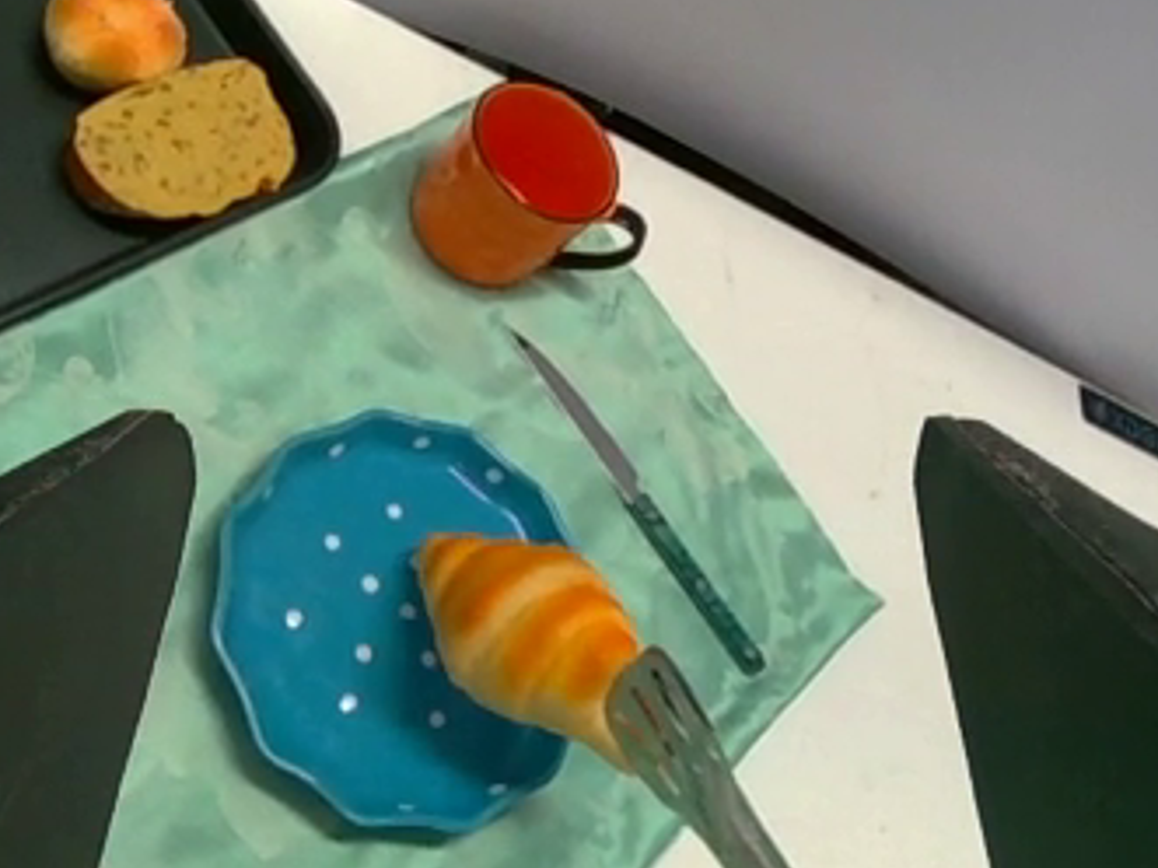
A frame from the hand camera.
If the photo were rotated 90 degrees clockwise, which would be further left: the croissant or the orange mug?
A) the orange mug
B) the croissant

B

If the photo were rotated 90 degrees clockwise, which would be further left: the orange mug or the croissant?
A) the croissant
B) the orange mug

A

